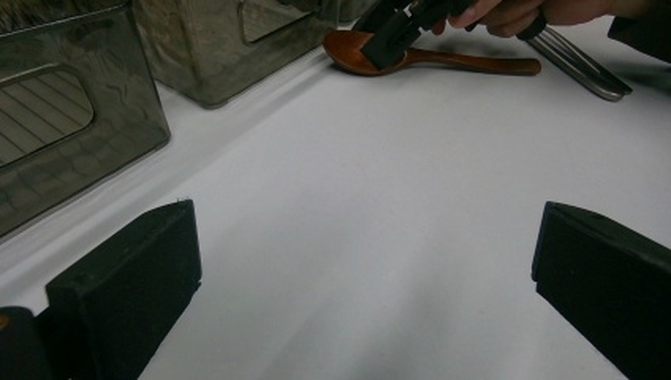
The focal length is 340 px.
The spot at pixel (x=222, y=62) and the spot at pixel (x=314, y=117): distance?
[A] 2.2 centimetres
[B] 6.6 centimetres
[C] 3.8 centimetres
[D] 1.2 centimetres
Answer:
B
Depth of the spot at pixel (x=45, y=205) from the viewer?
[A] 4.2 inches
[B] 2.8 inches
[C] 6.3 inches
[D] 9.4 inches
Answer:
C
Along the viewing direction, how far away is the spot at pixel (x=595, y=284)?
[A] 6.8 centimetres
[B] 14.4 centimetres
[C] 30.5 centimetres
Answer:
A
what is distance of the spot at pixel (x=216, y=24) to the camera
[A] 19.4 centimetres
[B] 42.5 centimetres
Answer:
A
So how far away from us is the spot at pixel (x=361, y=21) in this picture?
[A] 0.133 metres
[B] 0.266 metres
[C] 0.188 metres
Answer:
B
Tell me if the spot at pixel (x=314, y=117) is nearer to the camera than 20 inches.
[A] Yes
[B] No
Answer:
A
